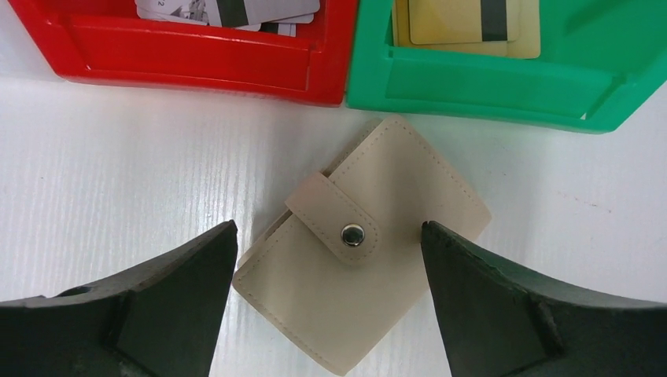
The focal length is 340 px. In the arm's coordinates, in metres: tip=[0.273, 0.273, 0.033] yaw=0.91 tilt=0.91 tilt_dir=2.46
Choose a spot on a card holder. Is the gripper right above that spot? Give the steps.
Card holder: pixel (334, 290)
Where the gripper would land: (328, 227)
Gap right in the image ~ 0.003 m
Gap up in the image ~ -0.030 m
Image right, in the arm's axes = (cos(yaw), sin(yaw)) = (cos(0.91), sin(0.91)) = (0.614, 0.790)
Image up, in the arm's axes = (-sin(yaw), cos(yaw)) = (-0.790, 0.614)
Move = gap right * image right + gap up * image up = 0.003 * (0.614, 0.790) + (-0.030) * (-0.790, 0.614) = (0.026, -0.016) m
Target = tip + move = (0.273, 0.273) + (0.026, -0.016) = (0.299, 0.257) m
Distance to move = sqrt(0.026**2 + (-0.016)**2) = 0.031 m
Lined up (within 0.02 m)? 0.031 >= 0.02, so no
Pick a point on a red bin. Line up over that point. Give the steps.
Red bin: pixel (103, 46)
Where the gripper would land: (328, 227)
Gap right in the image ~ -0.087 m
Gap up in the image ~ 0.071 m
Image right, in the arm's axes = (cos(yaw), sin(yaw)) = (cos(0.91), sin(0.91)) = (0.614, 0.790)
Image up, in the arm's axes = (-sin(yaw), cos(yaw)) = (-0.790, 0.614)
Move = gap right * image right + gap up * image up = -0.087 * (0.614, 0.790) + 0.071 * (-0.790, 0.614) = (-0.110, -0.025) m
Target = tip + move = (0.273, 0.273) + (-0.110, -0.025) = (0.163, 0.248) m
Distance to move = sqrt((-0.110)**2 + (-0.025)**2) = 0.113 m
Lined up already (within 0.02 m)? 0.113 >= 0.02, so no
